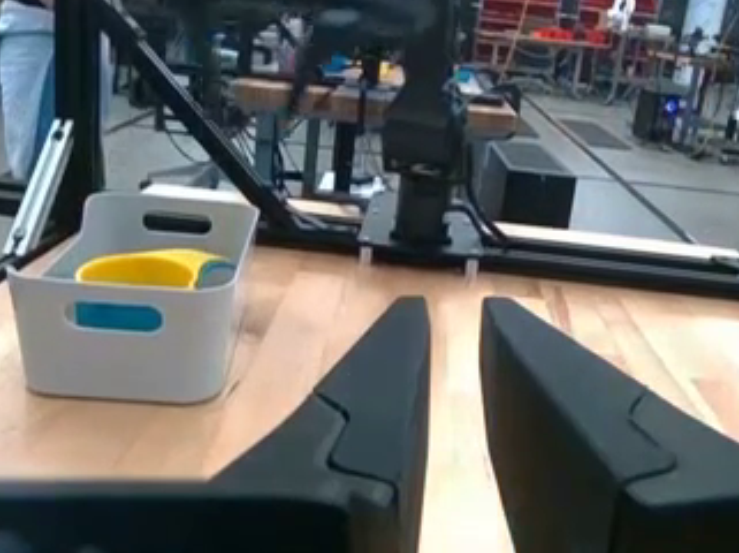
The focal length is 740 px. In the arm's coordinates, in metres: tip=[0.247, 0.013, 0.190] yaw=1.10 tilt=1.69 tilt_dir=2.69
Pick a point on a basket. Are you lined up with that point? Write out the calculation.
Basket: pixel (134, 326)
Where the gripper would land if it went straight down: below the picture
Gap right in the picture ≈ -0.147 m
Gap up in the picture ≈ 0.304 m
Picture right, in the arm's axes = (cos(yaw), sin(yaw)) = (cos(1.10), sin(1.10)) = (0.454, 0.891)
Picture up, in the arm's axes = (-sin(yaw), cos(yaw)) = (-0.891, 0.454)
Move = gap right × picture right + gap up × picture up = -0.147 × (0.454, 0.891) + 0.304 × (-0.891, 0.454) = (-0.338, 0.007) m
New position = tip + move = (0.247, 0.013) + (-0.338, 0.007) = (-0.091, 0.020) m
Length of the move = √((-0.338)² + 0.007²) = 0.338 m
Lined up (within 0.02 m)? 0.338 ≥ 0.02, so no
